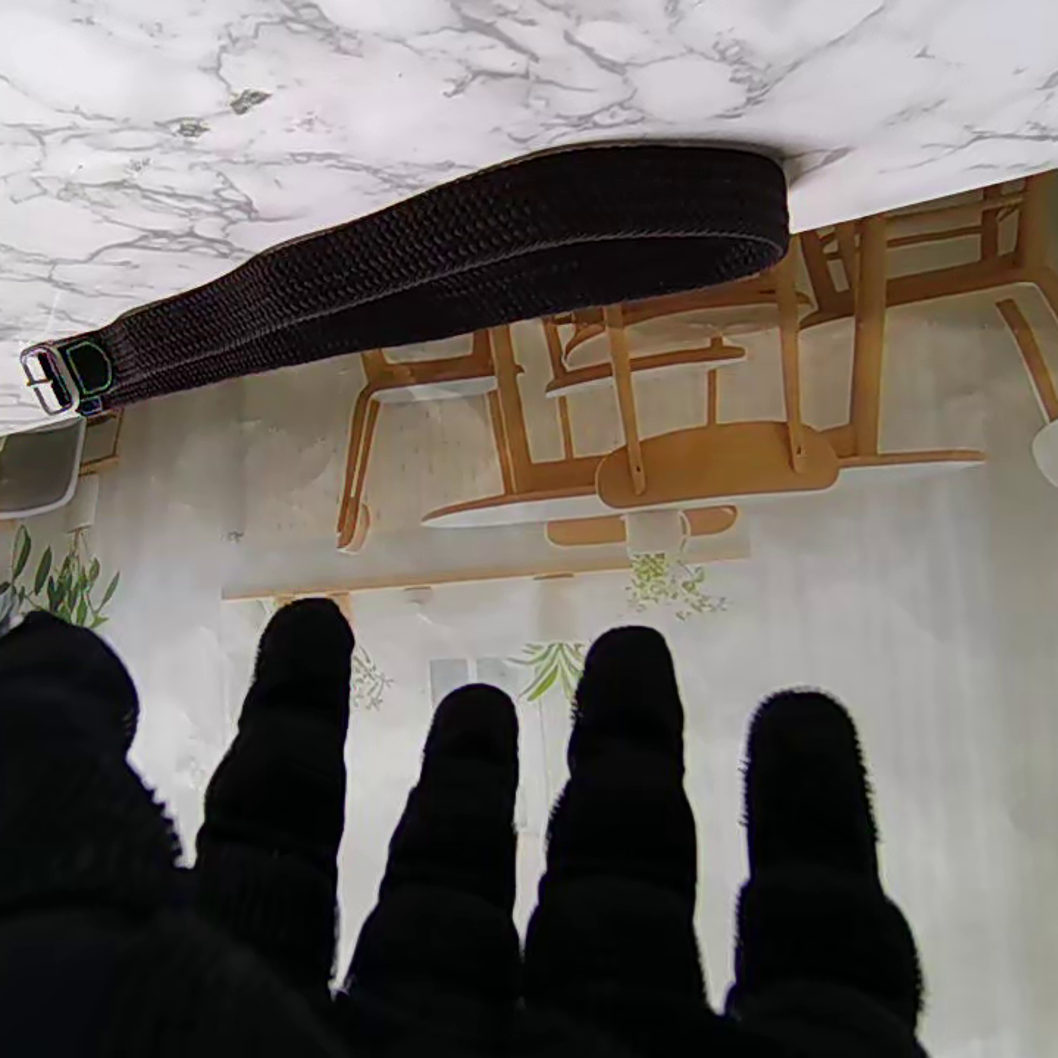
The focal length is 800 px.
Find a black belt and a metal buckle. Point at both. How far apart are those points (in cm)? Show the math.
Black belt: pixel (603, 222), depth ~ 29.2 cm
Metal buckle: pixel (49, 379), depth ~ 48.8 cm
Gap in the image plane ~ 29.1 cm
Depth gap = 48.8 - 29.2 = 19.6 cm
Straight-line distance = sqrt(gap in the image plane**2 + depth gap**2) = sqrt(29.1**2 + 19.6**2) = 35.1 cm
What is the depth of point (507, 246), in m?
0.303
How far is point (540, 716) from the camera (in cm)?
66.7
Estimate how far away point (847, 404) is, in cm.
60.4
